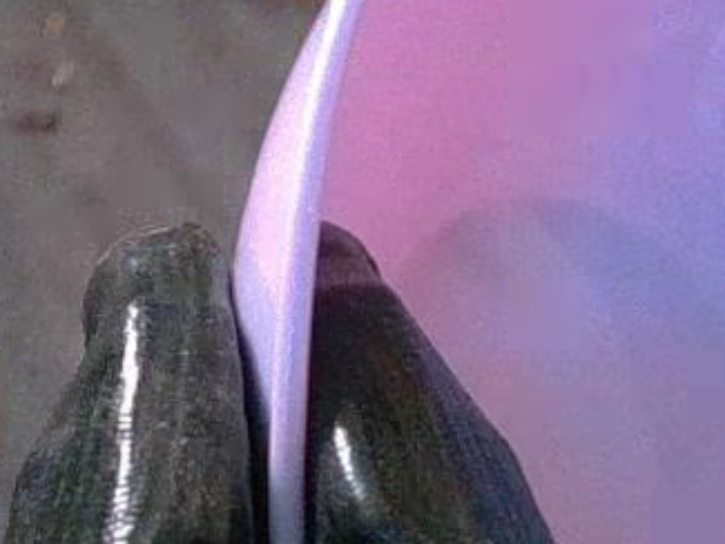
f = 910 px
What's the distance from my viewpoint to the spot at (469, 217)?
approx. 14.2 centimeters
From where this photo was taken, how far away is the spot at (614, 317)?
approx. 15.7 centimeters
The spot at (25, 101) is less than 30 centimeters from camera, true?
yes
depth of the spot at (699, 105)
approx. 15.2 centimeters
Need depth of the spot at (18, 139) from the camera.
approx. 18.7 centimeters
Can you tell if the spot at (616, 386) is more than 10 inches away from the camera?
no
